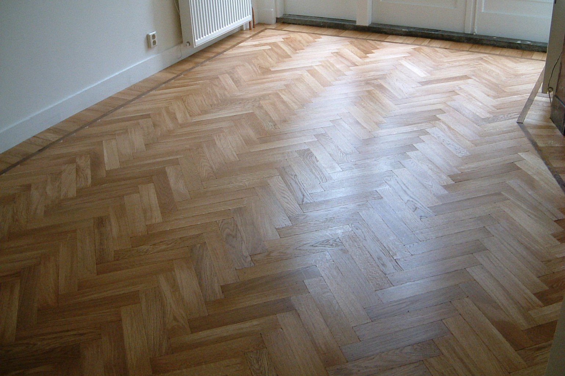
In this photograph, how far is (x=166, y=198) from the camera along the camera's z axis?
8.43ft

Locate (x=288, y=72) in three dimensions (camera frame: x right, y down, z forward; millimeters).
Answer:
(45, -840, 3994)

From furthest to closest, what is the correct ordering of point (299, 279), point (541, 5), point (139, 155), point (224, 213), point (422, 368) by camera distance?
point (541, 5), point (139, 155), point (224, 213), point (299, 279), point (422, 368)

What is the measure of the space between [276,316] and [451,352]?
582 mm

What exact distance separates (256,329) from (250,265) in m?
0.35

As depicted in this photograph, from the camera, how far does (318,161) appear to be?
2836mm

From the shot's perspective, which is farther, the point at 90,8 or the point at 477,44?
the point at 477,44

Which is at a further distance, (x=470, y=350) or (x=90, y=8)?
(x=90, y=8)

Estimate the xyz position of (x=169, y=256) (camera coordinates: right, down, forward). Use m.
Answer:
(-0.45, 0.27, 2.20)

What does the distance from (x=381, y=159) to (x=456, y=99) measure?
943 mm

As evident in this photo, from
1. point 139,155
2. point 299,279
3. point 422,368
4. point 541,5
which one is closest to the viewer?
point 422,368

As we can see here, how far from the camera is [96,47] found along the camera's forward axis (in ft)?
11.4

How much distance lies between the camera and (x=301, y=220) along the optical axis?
2.39 meters

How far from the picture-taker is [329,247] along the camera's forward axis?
7.28 feet

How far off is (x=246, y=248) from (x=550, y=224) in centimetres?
127

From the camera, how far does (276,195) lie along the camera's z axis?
8.43 feet

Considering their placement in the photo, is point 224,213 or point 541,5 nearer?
point 224,213

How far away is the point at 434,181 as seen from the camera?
8.60 feet

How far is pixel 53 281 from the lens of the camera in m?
2.09

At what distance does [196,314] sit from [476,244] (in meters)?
1.13

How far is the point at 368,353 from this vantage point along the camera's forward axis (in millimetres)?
1736

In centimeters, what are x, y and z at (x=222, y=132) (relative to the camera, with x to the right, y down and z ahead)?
(-35, -32, 315)

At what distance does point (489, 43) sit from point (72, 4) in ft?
10.0
